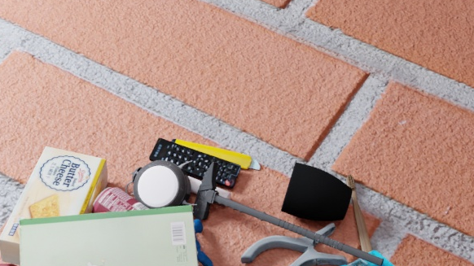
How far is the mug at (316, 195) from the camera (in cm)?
121.1
